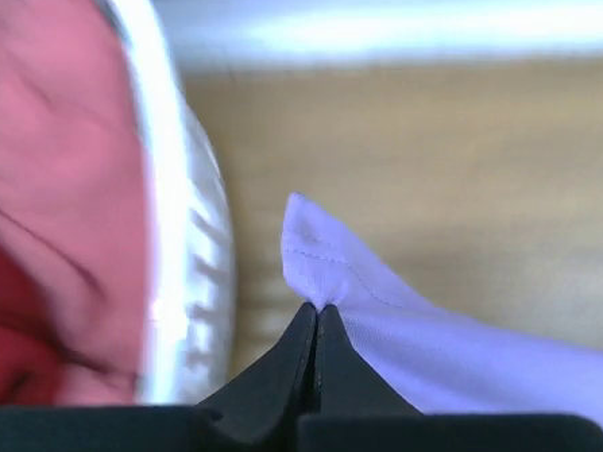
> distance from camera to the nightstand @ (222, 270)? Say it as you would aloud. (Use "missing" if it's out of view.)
missing
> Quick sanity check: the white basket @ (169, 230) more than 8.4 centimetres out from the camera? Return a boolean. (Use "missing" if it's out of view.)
True
